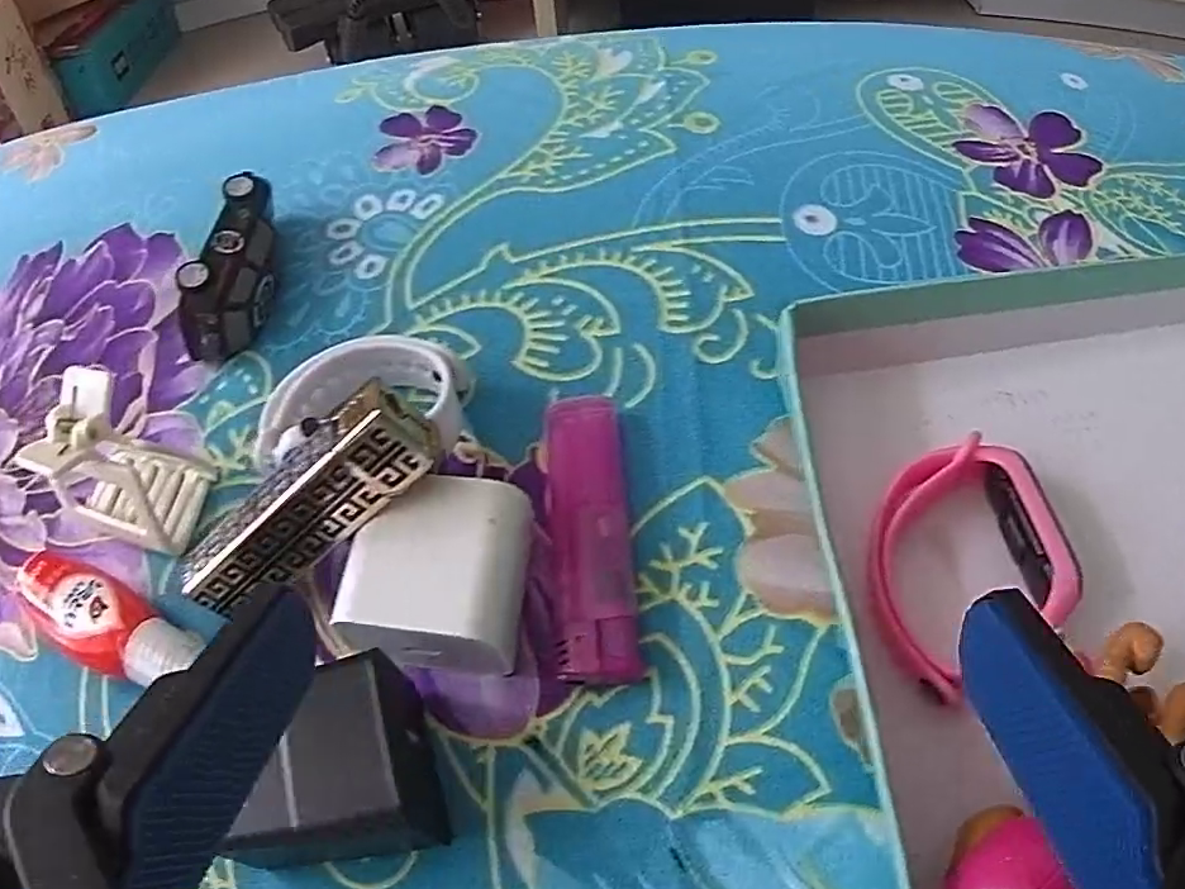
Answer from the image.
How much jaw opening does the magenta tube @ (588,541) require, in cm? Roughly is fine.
2 cm
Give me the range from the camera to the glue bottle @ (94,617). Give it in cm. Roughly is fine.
16 cm
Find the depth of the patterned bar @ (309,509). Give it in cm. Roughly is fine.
17 cm
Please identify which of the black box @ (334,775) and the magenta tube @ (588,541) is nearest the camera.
the black box
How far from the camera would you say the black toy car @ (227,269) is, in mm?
232 mm
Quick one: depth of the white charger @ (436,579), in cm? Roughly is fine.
17 cm
